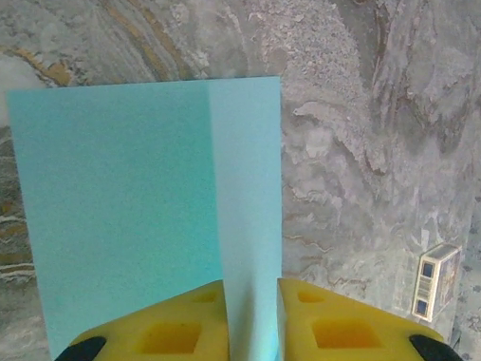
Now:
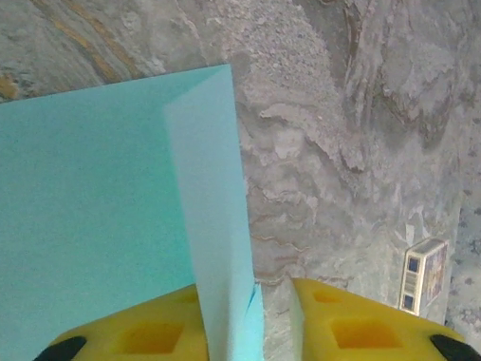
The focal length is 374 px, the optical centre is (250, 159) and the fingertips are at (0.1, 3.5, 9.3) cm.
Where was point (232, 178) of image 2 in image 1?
[268, 177]
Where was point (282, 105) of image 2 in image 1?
[314, 104]
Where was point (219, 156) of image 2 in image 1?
[258, 152]
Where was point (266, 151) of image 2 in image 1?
[297, 149]
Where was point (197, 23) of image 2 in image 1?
[240, 17]
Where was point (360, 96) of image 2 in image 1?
[385, 98]
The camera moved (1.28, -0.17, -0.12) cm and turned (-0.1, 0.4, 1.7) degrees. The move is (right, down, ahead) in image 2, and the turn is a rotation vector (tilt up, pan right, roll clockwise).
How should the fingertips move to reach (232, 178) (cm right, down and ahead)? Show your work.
Match in image 1: (268, 177)
Lens distortion: small
With the camera's turn undone = (268, 177) rotated by (0.1, -0.4, -1.7) degrees = (266, 176)
Shift in x = 266 − 232 = 34 px
Pixels from centre = 266 − 250 = 16 px
Depth = (focal length × move right − pixels from centre × move ahead) ÷ shift = (374 × 1.28 − 16 × (-0.12)) ÷ 34 = (478.72 − (-1.92)) ÷ 34 = 480.64 ÷ 34 = 14.1 cm
Right of the camera = (x − centre x) × depth ÷ focal length = (232 − 250) × 14.1 ÷ 374 = -0.7 cm
Down from the camera = (y − centre y) × depth ÷ focal length = (178 − 159) × 14.1 ÷ 374 = 0.7 cm
From the fingertips = (right, down, depth) − fingertips = (-0.7, 0.7, 14.1) − (0.1, 3.5, 9.3) = (-0.8, -2.8, 4.8) cm
If I closed now, would that point be between the fingertips? no
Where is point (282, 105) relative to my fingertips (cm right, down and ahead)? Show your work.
Match in image 1: (314, 104)
Lens distortion: small
With the camera's turn undone = (314, 104) rotated by (0.1, -0.4, -1.7) degrees = (310, 102)
Shift in x = 310 − 282 = 28 px
Pixels from centre = 310 − 250 = 60 px
Depth = (focal length × move right − pixels from centre × move ahead) ÷ shift = (374 × 1.28 − 60 × (-0.12)) ÷ 28 = (478.72 − (-7.2)) ÷ 28 = 485.92 ÷ 28 = 17.4 cm
Right of the camera = (x − centre x) × depth ÷ focal length = (282 − 250) × 17.4 ÷ 374 = 1.5 cm
Down from the camera = (y − centre y) × depth ÷ focal length = (105 − 159) × 17.4 ÷ 374 = -2.5 cm
From the fingertips = (right, down, depth) − fingertips = (1.5, -2.5, 17.4) − (0.1, 3.5, 9.3) = (1.4, -6.0, 8.1) cm
If I closed now, would that point be between the fingertips? no
